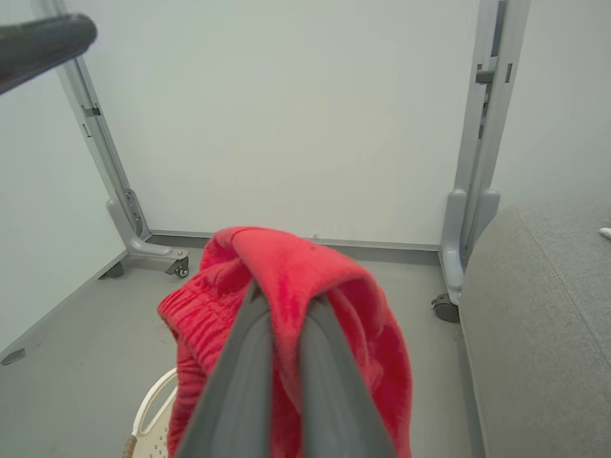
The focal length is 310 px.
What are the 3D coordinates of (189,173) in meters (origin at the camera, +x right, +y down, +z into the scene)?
(-0.344, -0.164, 0.899)

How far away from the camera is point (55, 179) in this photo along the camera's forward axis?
69.7cm

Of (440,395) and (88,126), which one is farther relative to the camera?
(88,126)

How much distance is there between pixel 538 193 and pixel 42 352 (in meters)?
1.238

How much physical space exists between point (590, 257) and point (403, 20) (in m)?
0.527

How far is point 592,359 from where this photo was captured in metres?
0.273

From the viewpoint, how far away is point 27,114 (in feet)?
2.048

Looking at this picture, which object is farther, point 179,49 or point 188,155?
point 188,155

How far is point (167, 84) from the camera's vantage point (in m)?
0.776

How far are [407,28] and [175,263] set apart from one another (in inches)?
32.52

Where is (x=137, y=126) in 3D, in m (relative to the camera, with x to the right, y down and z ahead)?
(-0.485, -0.297, 0.854)

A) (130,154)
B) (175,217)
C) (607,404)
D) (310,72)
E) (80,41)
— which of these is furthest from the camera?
(175,217)

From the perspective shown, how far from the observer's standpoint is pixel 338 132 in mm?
753

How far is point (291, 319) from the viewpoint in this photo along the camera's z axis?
77 millimetres

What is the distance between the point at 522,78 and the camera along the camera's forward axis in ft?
2.062

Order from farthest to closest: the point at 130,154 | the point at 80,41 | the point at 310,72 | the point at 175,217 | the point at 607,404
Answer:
the point at 175,217 → the point at 130,154 → the point at 310,72 → the point at 607,404 → the point at 80,41

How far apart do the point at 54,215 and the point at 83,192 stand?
0.330 ft

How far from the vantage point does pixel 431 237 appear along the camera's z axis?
83.7 cm

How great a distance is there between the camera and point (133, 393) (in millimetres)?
607

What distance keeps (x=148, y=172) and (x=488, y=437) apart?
987mm

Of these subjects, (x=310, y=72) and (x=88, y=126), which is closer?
(x=310, y=72)

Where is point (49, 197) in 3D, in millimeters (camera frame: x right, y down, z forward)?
(-618, -76, 688)

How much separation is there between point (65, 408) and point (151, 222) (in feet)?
1.957
